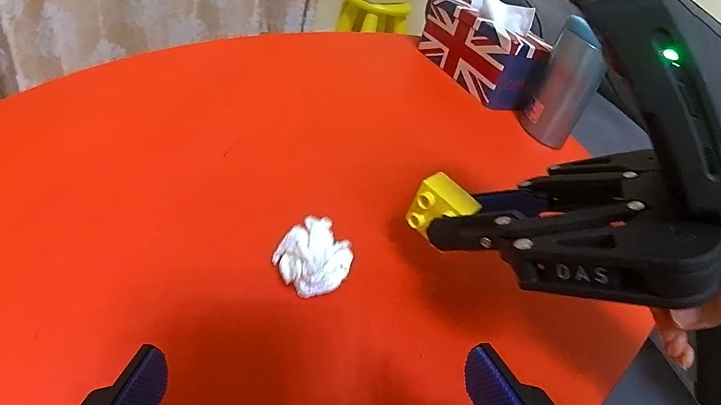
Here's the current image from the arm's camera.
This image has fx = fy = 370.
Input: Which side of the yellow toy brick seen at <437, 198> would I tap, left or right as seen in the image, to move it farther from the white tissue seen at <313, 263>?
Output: left
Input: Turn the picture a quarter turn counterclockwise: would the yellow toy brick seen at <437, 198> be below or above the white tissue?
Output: above
